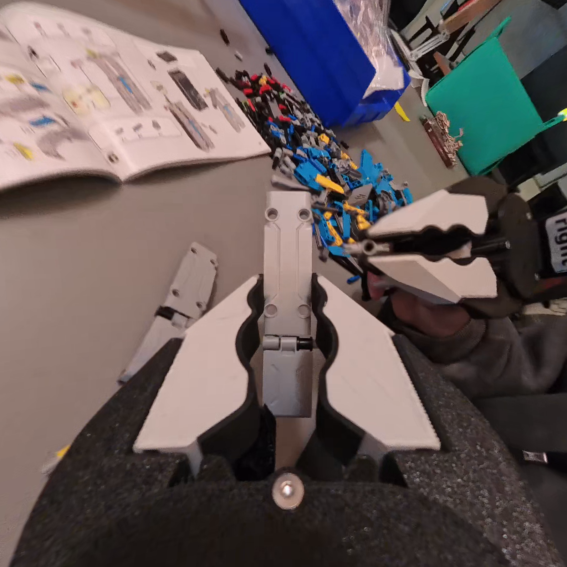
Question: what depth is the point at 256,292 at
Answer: Roughly 120 millimeters.

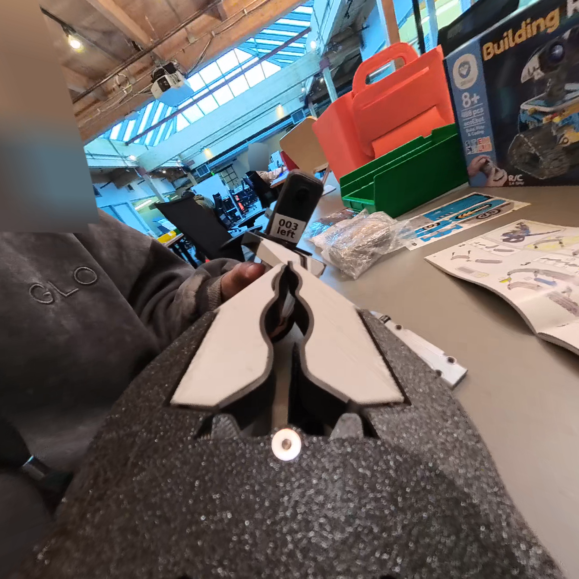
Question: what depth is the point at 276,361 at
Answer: Roughly 306 millimeters.

